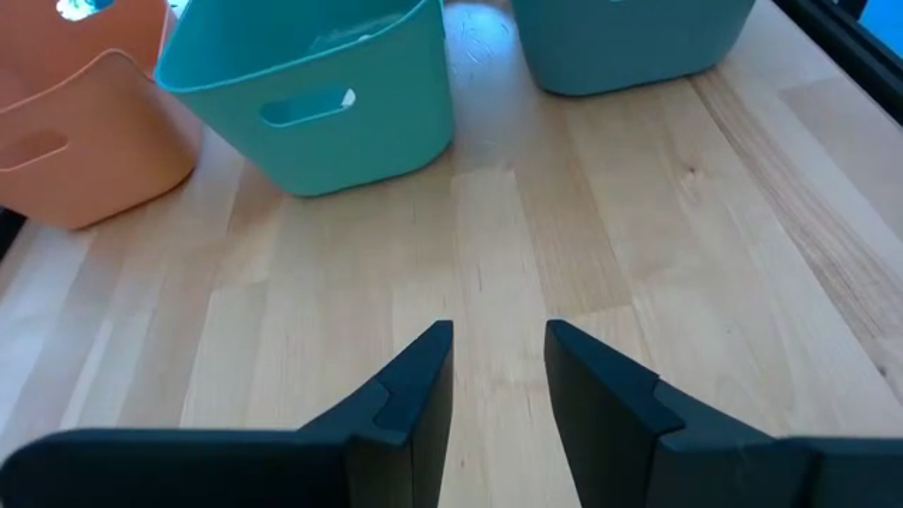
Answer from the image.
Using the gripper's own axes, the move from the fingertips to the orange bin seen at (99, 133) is 28.8 cm to the left, 2.7 cm up and 26.5 cm forward.
